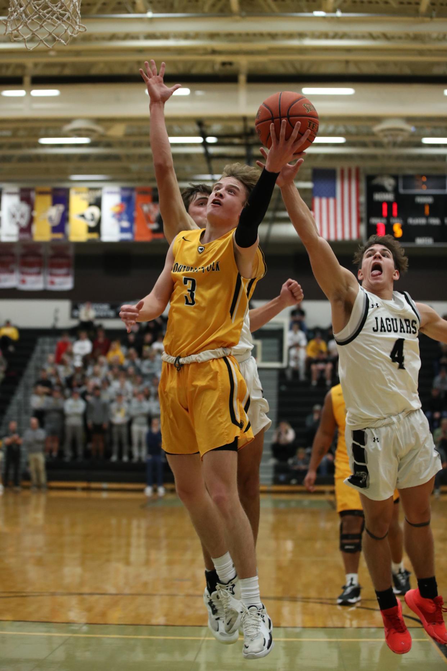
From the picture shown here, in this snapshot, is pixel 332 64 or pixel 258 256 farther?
pixel 332 64

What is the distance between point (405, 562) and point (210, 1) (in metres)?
8.89

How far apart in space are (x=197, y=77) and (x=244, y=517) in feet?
32.0

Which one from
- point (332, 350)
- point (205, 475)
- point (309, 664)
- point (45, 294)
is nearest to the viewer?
point (205, 475)

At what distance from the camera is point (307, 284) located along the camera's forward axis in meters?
22.7

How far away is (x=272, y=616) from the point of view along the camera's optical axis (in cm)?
598

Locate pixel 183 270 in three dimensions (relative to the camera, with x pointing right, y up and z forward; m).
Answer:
(-0.23, 0.38, 4.15)

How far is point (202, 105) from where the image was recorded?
11992mm

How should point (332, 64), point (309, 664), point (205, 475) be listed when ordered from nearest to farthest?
point (205, 475)
point (309, 664)
point (332, 64)

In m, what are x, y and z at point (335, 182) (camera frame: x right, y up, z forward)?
(2.34, 3.20, 14.78)

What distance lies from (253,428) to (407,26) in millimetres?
8502

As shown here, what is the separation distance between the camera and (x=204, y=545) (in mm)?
4262

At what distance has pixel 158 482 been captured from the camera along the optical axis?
1606 centimetres

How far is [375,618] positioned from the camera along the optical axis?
6.02m

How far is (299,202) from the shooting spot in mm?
4230

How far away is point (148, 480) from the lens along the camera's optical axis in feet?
52.6

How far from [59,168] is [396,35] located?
12020 millimetres

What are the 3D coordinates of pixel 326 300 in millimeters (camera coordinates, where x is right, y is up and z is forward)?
(3393, 1133, 23203)

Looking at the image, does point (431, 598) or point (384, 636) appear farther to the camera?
point (384, 636)

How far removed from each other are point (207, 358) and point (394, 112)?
9.23 metres

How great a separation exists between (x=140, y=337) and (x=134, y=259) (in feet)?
11.3

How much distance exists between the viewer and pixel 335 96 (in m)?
11.8

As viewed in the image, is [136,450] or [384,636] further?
[136,450]
